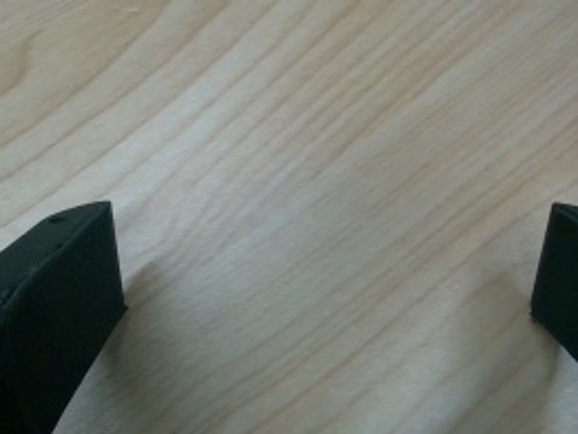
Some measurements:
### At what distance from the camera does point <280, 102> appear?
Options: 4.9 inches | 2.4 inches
4.9 inches

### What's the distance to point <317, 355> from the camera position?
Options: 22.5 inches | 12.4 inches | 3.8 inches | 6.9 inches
3.8 inches

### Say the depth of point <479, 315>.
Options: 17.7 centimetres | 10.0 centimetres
10.0 centimetres

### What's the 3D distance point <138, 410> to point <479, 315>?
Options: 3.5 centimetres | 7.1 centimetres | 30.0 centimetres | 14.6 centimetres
7.1 centimetres

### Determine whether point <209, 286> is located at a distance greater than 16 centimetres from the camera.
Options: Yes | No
No

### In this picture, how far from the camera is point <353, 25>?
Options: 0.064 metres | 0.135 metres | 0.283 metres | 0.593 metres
0.135 metres

